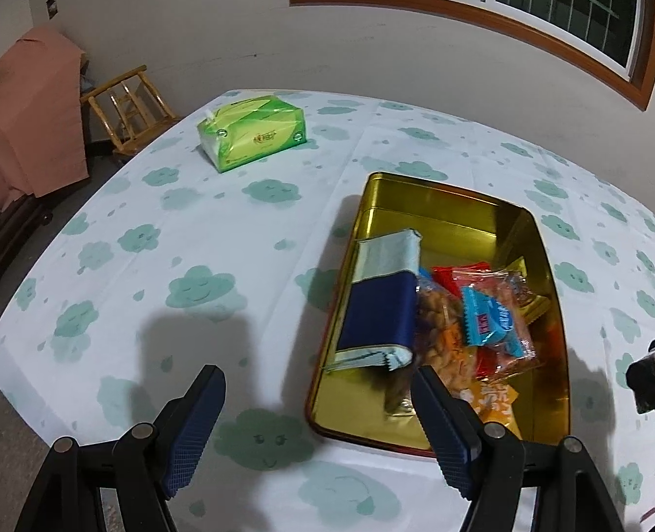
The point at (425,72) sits 947 millimeters from the camera.
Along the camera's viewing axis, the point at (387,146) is 407 millimeters out.
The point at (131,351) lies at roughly 209 millimeters from the camera.
